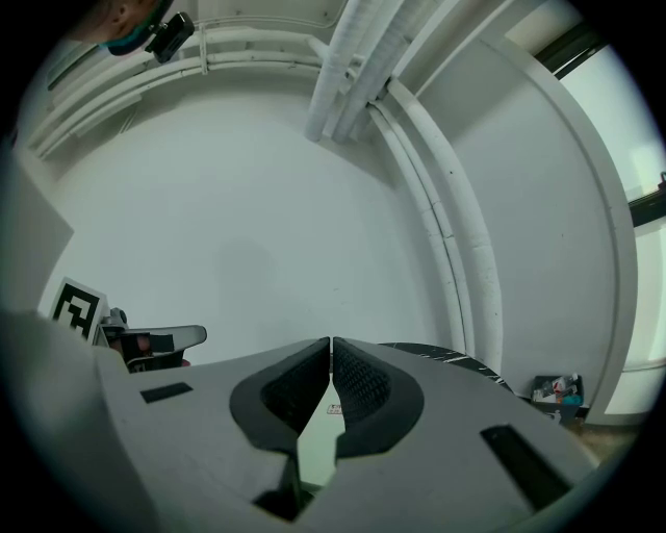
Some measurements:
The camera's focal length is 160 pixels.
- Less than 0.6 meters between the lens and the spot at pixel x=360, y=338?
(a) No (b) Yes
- a
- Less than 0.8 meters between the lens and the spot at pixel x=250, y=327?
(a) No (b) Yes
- b
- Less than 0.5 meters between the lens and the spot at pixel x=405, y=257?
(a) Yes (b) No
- b
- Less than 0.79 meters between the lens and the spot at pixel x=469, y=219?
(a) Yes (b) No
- a
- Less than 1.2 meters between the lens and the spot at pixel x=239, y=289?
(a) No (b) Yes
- b
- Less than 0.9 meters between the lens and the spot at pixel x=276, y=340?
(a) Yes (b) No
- a
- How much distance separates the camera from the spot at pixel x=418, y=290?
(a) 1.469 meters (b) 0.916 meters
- b
